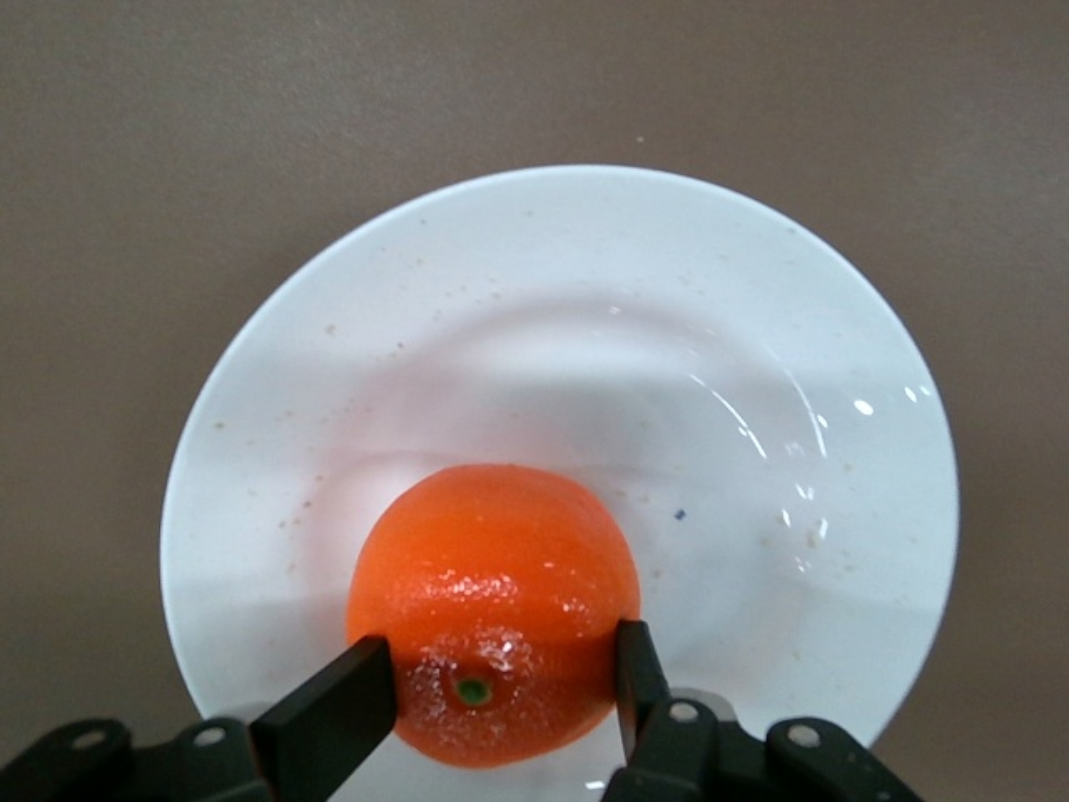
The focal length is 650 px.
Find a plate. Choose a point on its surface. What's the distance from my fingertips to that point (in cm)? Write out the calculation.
Where the fingertips would meet: pixel (499, 653), depth: about 16.4 cm
Plate: pixel (835, 335), depth: about 17.5 cm
Ahead = object depth - fingertip depth = 17.5 - 16.4 = 1.1 cm
Right of the fingertips: about 9.1 cm
Down from the fingertips: about -8.2 cm
Distance = sqrt(ahead^2 + right^2 + down^2) = sqrt(1.1^2 + 9.1^2 + (-8.2)^2) = 12.3 cm
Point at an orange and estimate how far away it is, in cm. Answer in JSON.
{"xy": [491, 612], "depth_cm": 13.9}
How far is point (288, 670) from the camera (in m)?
0.195
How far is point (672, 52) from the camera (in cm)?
18.6
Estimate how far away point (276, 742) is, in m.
0.108
